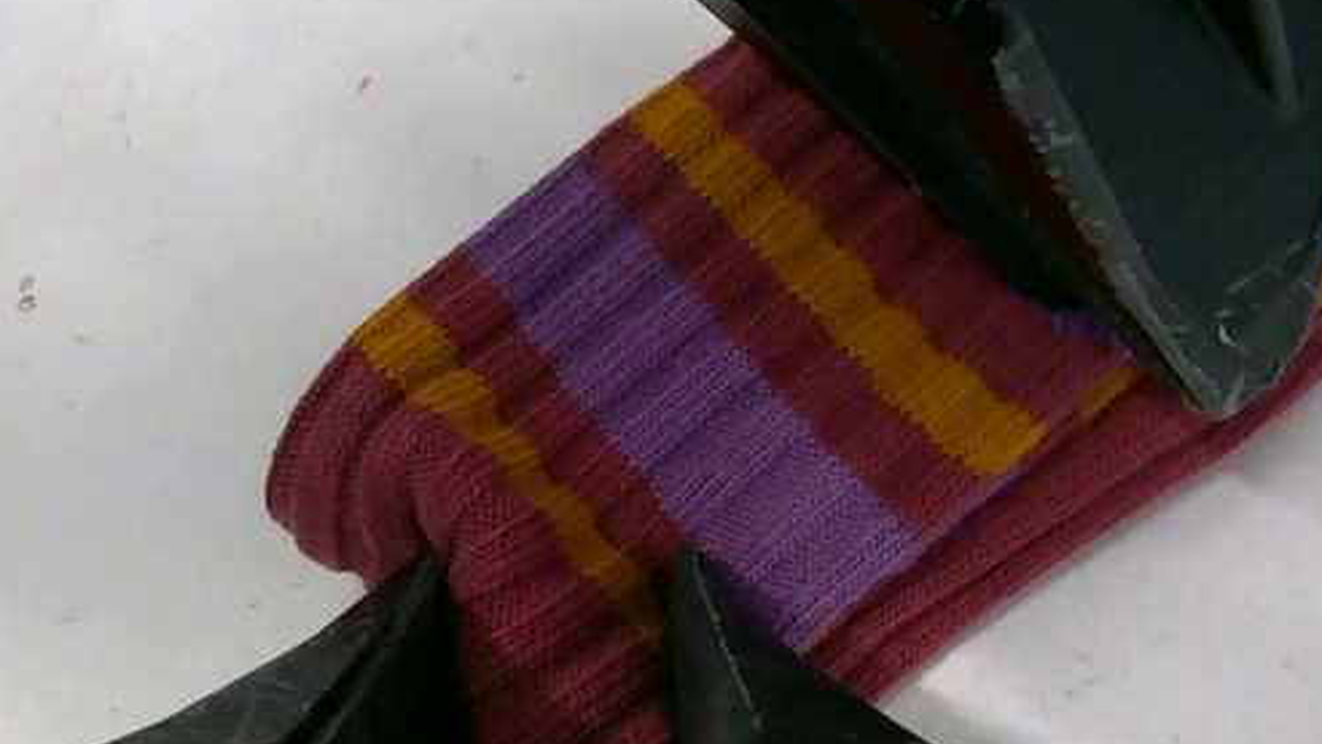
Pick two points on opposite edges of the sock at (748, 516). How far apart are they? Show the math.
Actual size ≈ 8.4 cm
Edge pixels: (481, 233), (896, 673)
Size in pixels = sqrt((896 - 481)^2 + (673 - 233)^2) = 605 px
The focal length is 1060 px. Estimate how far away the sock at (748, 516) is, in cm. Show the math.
Depth = focal length * actual size / size in pixels = 1060 * 8.4 / 605 = 14.7 cm
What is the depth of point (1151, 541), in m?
0.144
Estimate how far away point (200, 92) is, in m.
0.229
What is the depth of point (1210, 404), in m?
0.120
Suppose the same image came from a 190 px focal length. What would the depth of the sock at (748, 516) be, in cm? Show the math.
Depth = focal length * actual size / size in pixels = 190 * 8.4 / 605 = 2.6 cm
